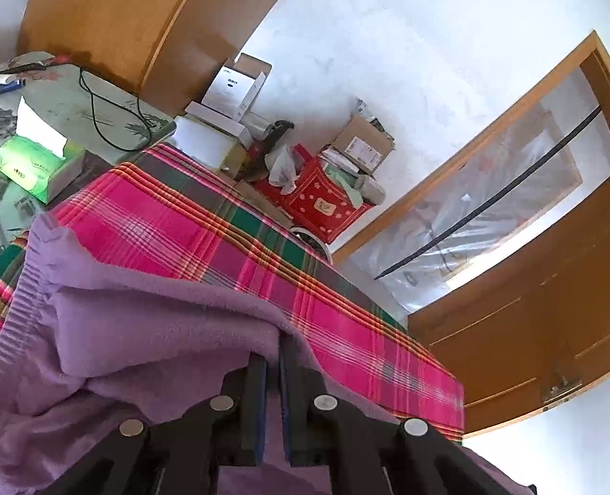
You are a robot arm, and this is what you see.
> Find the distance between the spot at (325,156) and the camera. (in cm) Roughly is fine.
105cm
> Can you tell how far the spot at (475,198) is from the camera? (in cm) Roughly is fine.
144cm
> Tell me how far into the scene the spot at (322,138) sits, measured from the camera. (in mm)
1197mm
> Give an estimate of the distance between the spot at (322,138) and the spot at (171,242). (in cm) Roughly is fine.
105cm
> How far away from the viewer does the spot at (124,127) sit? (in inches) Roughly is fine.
19in
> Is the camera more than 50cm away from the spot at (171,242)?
No
